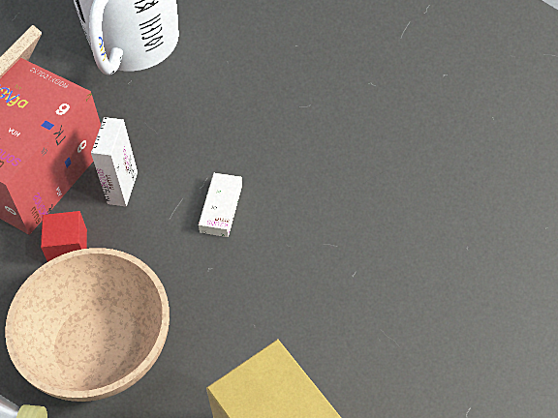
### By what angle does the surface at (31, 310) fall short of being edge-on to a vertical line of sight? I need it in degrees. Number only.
24

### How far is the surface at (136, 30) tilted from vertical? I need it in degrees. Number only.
2

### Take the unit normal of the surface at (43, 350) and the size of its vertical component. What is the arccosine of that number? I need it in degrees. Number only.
50

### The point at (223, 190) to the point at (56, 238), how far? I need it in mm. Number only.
134

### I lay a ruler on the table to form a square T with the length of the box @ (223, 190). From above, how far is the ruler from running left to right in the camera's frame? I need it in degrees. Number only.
14

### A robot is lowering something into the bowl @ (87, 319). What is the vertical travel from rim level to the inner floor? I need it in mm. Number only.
39

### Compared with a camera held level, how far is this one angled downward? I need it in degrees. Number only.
57

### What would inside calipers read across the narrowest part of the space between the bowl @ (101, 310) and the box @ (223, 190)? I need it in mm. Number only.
65

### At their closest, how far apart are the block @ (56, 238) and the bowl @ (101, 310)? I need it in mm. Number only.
17

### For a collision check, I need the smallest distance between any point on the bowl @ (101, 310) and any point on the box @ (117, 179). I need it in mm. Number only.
63

